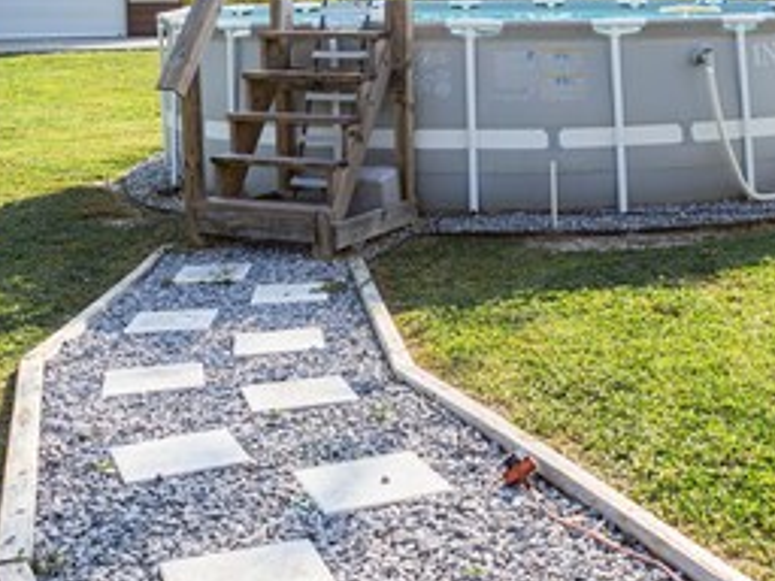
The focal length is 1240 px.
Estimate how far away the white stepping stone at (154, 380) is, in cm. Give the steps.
Opposite edges: (102, 383), (205, 375)
Physical size: about 31.7 cm
Apparent size = sqrt((205 - 102)^2 + (383 - 375)^2) = 103 px
Depth = focal length * physical size / apparent size = 1240 * 31.7 / 103 = 381.6 cm
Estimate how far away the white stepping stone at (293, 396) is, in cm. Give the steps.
Opposite edges: (244, 399), (351, 386)
Physical size: about 31.7 cm
Apparent size = sqrt((351 - 244)^2 + (399 - 386)^2) = 108 px
Depth = focal length * physical size / apparent size = 1240 * 31.7 / 108 = 364.0 cm
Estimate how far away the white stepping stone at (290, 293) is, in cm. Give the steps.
Opposite edges: (251, 295), (330, 292)
Physical size: about 30.6 cm
Apparent size = sqrt((330 - 251)^2 + (295 - 292)^2) = 79 px
Depth = focal length * physical size / apparent size = 1240 * 30.6 / 79 = 480.3 cm
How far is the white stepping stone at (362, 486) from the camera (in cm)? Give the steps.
Opposite edges: (306, 493), (437, 471)
Physical size: about 31.9 cm
Apparent size = sqrt((437 - 306)^2 + (493 - 471)^2) = 133 px
Depth = focal length * physical size / apparent size = 1240 * 31.9 / 133 = 297.4 cm
